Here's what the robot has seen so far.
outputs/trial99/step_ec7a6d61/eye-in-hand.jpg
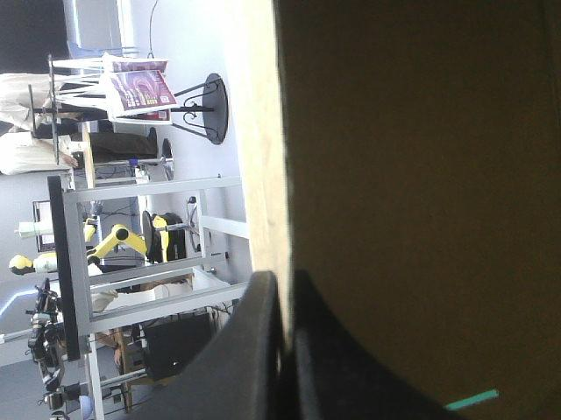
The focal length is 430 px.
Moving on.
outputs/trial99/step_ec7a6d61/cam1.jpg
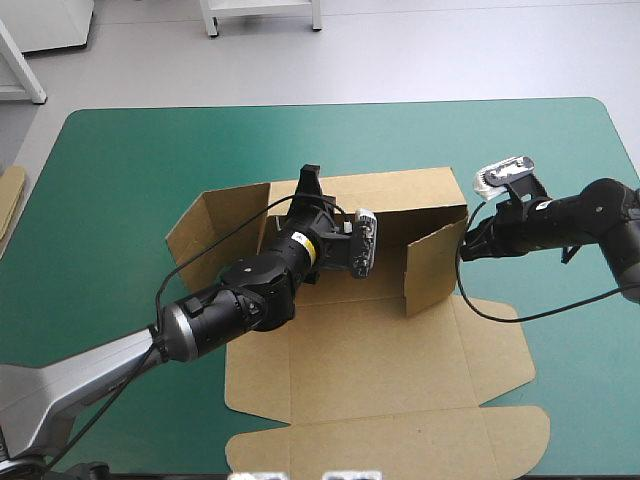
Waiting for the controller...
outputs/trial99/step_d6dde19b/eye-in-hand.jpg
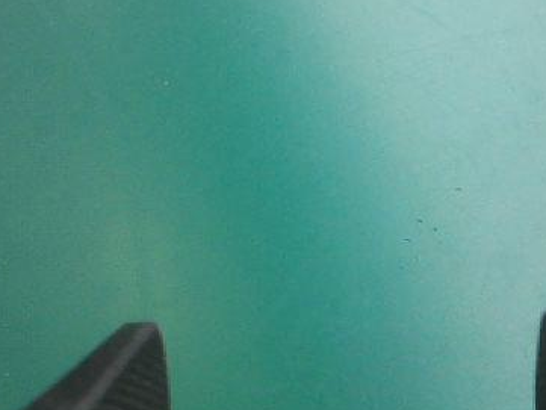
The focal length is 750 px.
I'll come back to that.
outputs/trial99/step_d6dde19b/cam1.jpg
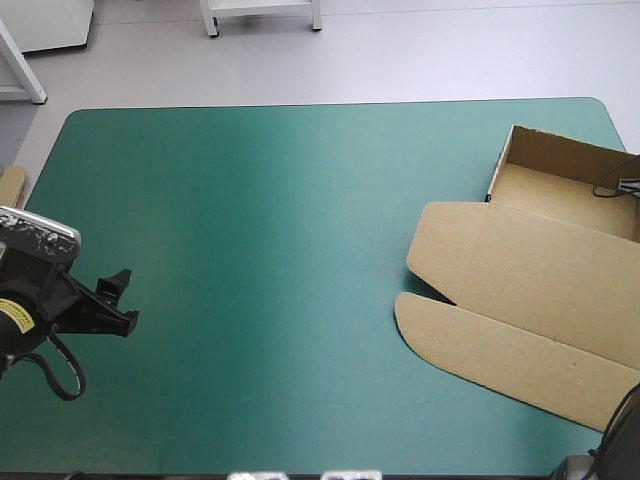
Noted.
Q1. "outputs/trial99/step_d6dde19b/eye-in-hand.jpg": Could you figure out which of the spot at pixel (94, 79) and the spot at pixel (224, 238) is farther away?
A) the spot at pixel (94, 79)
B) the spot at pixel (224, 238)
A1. A) the spot at pixel (94, 79)

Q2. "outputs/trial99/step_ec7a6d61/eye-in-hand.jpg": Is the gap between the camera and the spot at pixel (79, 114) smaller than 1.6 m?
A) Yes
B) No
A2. B) No

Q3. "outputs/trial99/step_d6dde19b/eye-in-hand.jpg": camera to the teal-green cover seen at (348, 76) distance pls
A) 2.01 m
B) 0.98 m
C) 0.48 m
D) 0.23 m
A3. C) 0.48 m

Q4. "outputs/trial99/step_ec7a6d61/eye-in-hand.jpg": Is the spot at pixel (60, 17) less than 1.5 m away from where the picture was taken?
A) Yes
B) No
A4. B) No

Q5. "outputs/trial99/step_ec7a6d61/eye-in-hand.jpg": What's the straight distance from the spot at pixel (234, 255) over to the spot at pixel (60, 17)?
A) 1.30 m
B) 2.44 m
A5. B) 2.44 m

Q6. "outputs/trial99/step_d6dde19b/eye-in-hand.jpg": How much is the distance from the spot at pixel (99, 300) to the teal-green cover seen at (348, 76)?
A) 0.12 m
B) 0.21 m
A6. B) 0.21 m

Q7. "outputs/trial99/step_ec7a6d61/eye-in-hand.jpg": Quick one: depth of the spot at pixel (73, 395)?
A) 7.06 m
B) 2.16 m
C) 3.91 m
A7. B) 2.16 m

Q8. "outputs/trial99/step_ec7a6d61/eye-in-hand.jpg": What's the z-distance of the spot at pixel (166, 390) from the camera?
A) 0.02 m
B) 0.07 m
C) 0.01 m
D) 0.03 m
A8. B) 0.07 m

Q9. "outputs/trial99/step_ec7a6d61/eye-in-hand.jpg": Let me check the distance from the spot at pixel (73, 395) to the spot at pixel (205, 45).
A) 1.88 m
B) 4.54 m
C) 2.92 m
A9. A) 1.88 m

